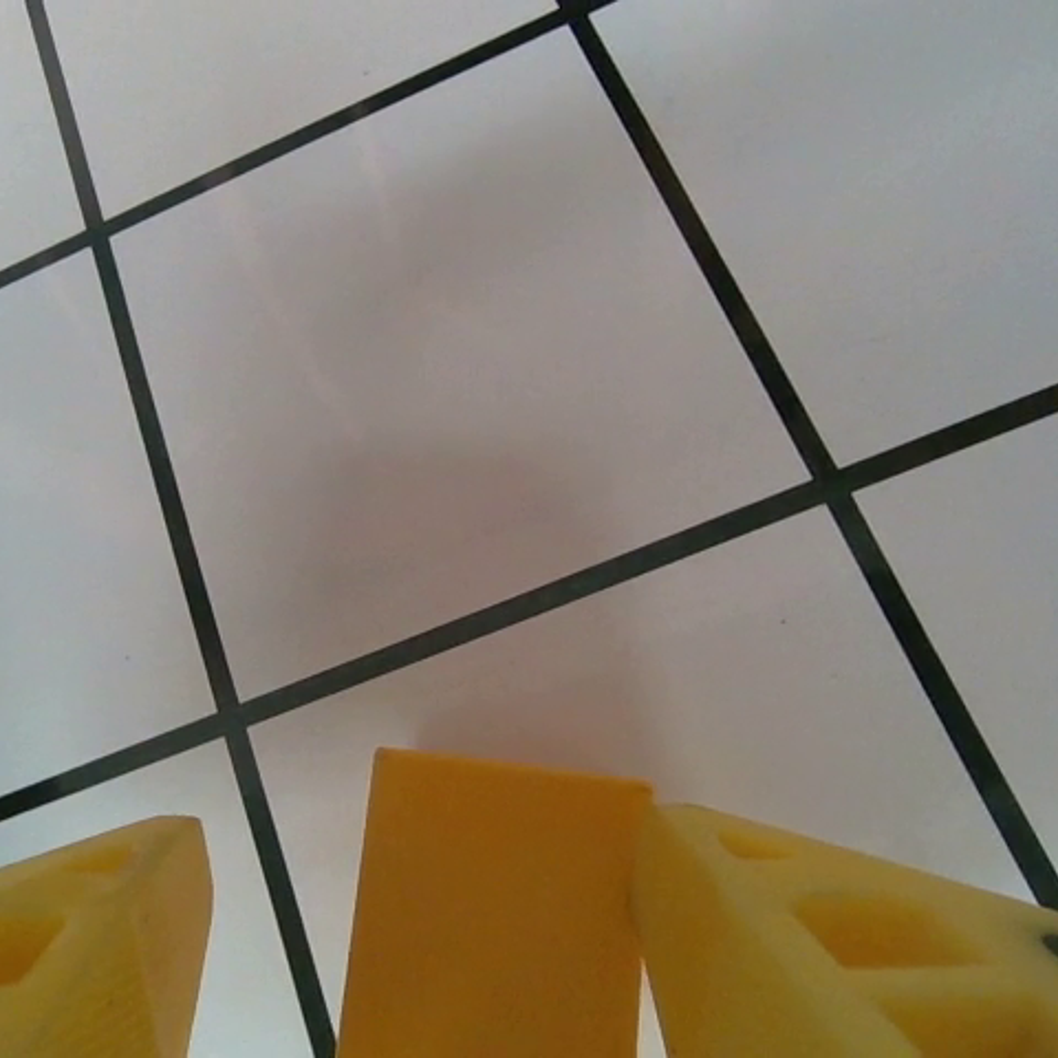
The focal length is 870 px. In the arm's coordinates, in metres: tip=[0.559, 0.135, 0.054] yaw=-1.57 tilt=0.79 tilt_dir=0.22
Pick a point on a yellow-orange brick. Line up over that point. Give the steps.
Yellow-orange brick: at (490, 926)
Spot straight below the gripper: (438, 855)
Error right in the image ≈ 0.006 m
Error up in the image ≈ -0.008 m
Image right, in the arm's axes = (cos(yaw), sin(yaw)) = (cos(-1.57), sin(-1.57)) = (0.001, -1.000)
Image up, in the arm's axes = (-sin(yaw), cos(yaw)) = (1.000, 0.001)
Move = error right · image right + error up · image up = 0.006 · (0.001, -1.000) + (-0.008) · (1.000, 0.001) = (-0.008, -0.006) m
Goal = tip + move = (0.559, 0.135) + (-0.008, -0.006) = (0.551, 0.129) m
Length of the move = √((-0.008)² + (-0.006)²) = 0.010 m
Lined up before the move (within 0.02 m)? 0.010 < 0.02, so yes
